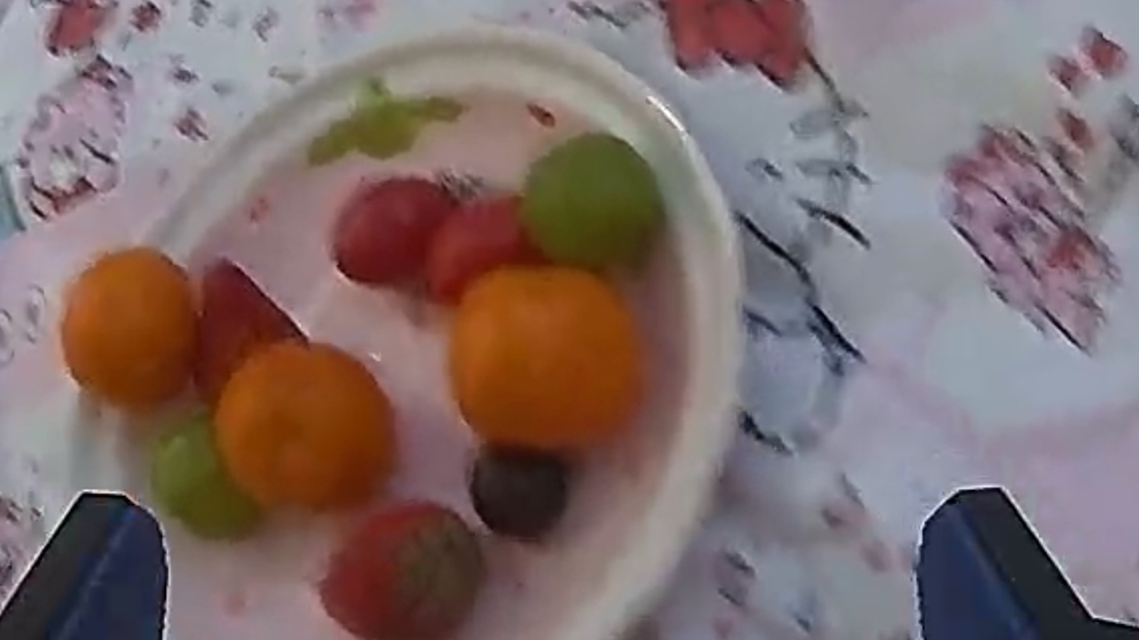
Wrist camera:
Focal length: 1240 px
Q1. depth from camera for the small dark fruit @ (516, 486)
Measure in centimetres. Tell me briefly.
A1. About 27.7 cm.

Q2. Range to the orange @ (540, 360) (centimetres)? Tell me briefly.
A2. Roughly 26.5 cm from the viewpoint.

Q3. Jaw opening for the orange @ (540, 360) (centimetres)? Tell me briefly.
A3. Roughly 4.2 cm.

